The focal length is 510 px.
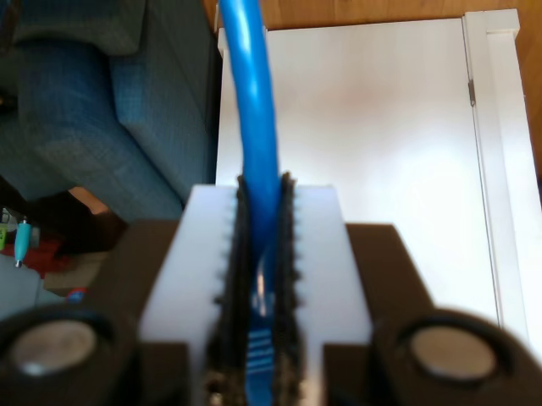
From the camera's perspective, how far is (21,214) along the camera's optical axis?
79.80 inches

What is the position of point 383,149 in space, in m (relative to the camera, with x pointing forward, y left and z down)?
(1.570, -0.322, -0.158)

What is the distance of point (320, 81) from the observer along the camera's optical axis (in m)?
1.666

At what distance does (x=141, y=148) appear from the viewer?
3.426 ft

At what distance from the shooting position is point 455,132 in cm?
158.5

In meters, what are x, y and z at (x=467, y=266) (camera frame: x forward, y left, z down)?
(1.435, -0.525, 0.182)

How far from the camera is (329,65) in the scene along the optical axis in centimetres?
168.7

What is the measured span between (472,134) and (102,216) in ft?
4.655

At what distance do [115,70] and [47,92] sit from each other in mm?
153

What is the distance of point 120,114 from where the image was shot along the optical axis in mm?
932

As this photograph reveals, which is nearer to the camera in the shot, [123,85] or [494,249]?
[123,85]

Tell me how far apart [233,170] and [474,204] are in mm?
708

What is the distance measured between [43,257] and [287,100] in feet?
4.647

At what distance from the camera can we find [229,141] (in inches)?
60.80

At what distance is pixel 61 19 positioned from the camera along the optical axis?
0.859 m

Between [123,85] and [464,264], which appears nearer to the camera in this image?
[123,85]

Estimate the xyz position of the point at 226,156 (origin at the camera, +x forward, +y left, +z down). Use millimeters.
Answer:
(1529, 150, -131)

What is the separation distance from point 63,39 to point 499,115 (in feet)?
4.161

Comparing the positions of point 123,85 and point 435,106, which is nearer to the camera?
point 123,85

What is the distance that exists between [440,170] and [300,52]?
0.599m

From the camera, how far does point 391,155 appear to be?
156.1 centimetres
